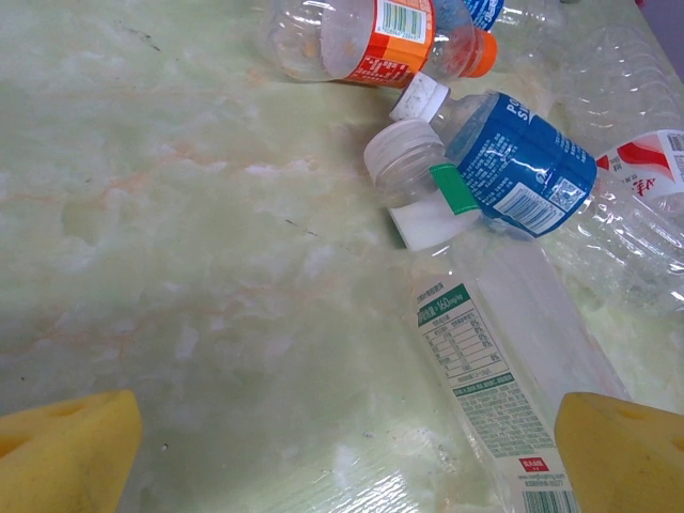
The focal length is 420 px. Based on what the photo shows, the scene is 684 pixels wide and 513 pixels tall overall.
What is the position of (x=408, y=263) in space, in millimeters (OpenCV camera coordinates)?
(37, 4, 234)

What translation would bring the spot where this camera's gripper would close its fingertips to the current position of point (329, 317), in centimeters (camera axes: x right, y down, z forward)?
(-0.7, 0.0, 10.7)

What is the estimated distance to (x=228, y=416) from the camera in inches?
6.61

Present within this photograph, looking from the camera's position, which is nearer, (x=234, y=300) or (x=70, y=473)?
(x=70, y=473)

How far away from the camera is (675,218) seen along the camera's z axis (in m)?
0.28

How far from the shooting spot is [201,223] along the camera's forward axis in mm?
190

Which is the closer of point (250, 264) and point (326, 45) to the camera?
point (250, 264)

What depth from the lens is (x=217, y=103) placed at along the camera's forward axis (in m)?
0.22

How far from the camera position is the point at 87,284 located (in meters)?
0.16

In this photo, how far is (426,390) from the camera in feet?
0.69

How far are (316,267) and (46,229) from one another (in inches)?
4.48

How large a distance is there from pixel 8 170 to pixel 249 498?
0.16 meters

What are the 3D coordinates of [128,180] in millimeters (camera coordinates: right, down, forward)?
(-93, -33, 183)

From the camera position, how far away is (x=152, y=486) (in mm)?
149

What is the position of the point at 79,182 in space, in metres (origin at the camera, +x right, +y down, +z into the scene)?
(-0.110, -0.031, 0.174)

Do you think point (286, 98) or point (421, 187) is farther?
point (286, 98)

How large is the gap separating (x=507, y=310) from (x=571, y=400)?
0.09 meters

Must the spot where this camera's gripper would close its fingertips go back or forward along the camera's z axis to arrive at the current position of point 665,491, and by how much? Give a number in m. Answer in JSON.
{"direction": "back", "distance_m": 0.031}

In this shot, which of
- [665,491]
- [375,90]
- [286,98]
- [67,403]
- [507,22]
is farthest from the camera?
[507,22]

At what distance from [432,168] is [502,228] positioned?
0.06 meters

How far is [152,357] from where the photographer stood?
0.16m

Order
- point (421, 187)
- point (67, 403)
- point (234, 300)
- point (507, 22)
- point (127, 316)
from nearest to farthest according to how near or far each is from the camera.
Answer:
point (67, 403)
point (127, 316)
point (234, 300)
point (421, 187)
point (507, 22)

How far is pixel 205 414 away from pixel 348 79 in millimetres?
190

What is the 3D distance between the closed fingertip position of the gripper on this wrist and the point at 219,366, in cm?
9.5

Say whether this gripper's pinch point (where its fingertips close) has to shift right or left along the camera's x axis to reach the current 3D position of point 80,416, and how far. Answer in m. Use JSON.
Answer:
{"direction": "left", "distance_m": 0.049}

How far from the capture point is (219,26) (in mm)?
233

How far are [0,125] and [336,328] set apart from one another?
0.16m
